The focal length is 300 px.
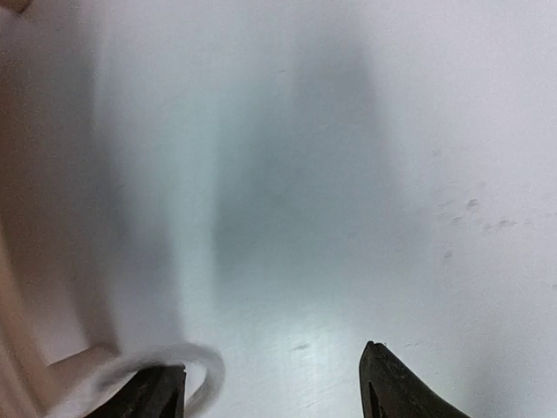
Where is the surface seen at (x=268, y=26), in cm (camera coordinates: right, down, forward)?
(-0.6, -11.4, 16.7)

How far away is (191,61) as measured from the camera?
173mm

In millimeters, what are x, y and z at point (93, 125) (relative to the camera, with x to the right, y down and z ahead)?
(-131, -59, 183)

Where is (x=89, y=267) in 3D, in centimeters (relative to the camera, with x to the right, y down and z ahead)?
(-13.3, 4.1, 18.3)

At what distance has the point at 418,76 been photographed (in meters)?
0.156

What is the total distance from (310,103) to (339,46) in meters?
0.042

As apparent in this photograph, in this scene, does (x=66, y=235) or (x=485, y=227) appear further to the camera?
(x=66, y=235)

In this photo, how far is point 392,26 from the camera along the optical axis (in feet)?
0.516

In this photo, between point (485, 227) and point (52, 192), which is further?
point (52, 192)

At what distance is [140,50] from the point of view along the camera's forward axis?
179mm

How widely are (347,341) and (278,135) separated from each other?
0.125 m

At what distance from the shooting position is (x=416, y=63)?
6.14 inches

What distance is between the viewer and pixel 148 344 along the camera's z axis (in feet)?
0.581

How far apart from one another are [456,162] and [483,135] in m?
0.027

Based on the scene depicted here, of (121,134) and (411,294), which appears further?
(121,134)

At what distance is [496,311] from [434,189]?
0.091m

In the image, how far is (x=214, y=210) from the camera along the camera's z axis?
17.1 cm

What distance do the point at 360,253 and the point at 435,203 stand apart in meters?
0.052

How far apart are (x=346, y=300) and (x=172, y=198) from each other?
0.385ft

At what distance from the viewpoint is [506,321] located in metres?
0.148

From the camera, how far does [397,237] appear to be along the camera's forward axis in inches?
6.23
